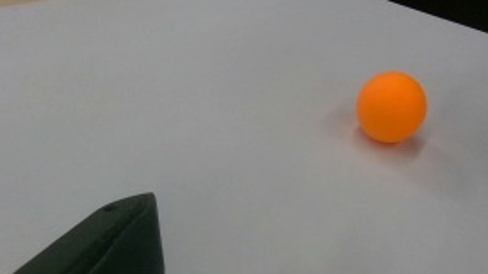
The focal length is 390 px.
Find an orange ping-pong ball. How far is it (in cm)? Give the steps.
Position in the image: (390, 104)
Edges: (366, 132), (416, 82)
Size in pixels = √((416 − 366)² + (132 − 82)²) = 71 px
True size ≈ 3.9 cm
Depth = focal length × true size / size in pixels = 390 × 3.9 / 71 = 21.4 cm
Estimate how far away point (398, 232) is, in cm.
18.4
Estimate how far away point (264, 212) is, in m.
0.18
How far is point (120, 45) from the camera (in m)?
0.28
